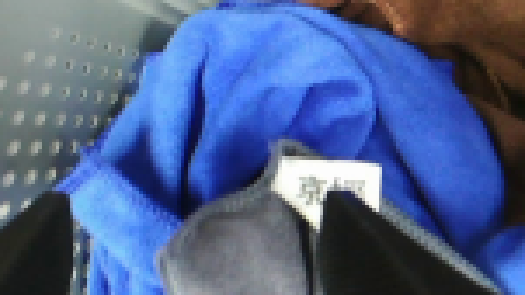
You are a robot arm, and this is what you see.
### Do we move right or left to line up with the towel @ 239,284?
right

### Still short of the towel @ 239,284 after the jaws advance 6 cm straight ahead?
no

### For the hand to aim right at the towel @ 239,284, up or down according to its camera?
down

